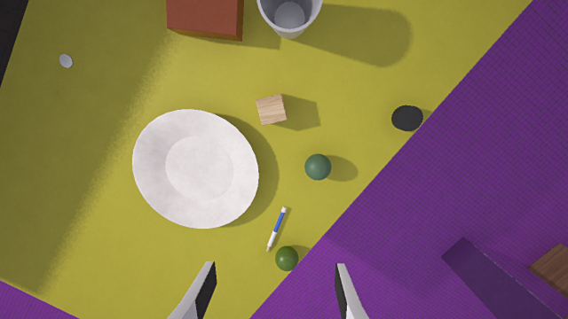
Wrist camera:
What's the depth to the plate @ (195, 168)? In cm, please. 36.5
Could you figure out which of the pen @ (276, 227) and the cube @ (272, 109) is farther away? pen
Is the ball @ (318, 167) out past 18 centimetres from the camera? Yes or no? yes
Guess how far the coin @ (66, 60) is from the lens. In cm, please. 32.5
Does the cap @ (407, 118) fall at a range of less than 60 centimetres from the camera? Yes or no? yes
Distance between the coin @ (66, 60) and the cube @ (272, 109) please
In cm, please. 30.0
What's the spatial distance between the cap @ (407, 118) and the cup @ (289, 15)? In cm, please. 21.1
